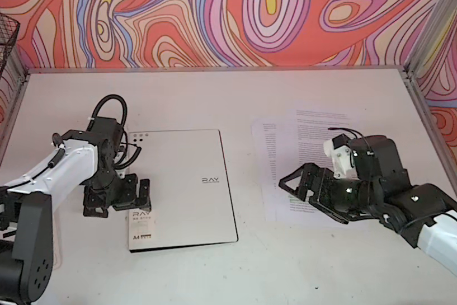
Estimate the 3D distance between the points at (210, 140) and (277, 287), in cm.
38.7
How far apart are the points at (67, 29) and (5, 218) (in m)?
0.755
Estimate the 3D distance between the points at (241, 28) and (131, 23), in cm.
31.6
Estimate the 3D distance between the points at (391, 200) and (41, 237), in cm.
47.2
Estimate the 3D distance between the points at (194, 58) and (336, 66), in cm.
44.3
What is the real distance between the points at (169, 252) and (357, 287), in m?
0.391
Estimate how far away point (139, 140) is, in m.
1.049
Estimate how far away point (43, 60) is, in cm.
124.9
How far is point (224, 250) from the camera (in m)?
0.888
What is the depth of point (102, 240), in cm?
89.3
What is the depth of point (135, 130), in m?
1.094
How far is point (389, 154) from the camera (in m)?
0.620
